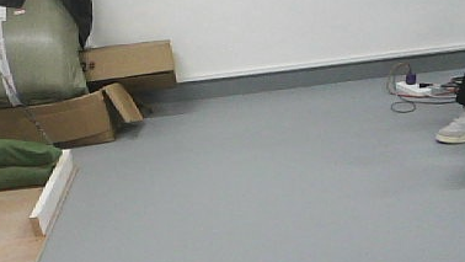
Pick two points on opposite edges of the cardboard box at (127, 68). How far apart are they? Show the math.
Actual size: about 23.0 cm
Edge pixels: (125, 45), (130, 91)
Size in the image = sqrt((130 - 125)^2 + (91 - 45)^2) = 46 px
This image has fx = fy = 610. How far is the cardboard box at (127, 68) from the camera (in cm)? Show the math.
Distance = focal length * actual size / size in the image = 610 * 23.0 / 46 = 305.0 cm
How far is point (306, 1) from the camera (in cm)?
320.4
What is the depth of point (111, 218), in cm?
224.3
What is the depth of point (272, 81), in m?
3.399
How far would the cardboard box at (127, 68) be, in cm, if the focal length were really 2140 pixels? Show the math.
Distance = focal length * actual size / size in the image = 2140 * 23.0 / 46 = 1070.0 cm
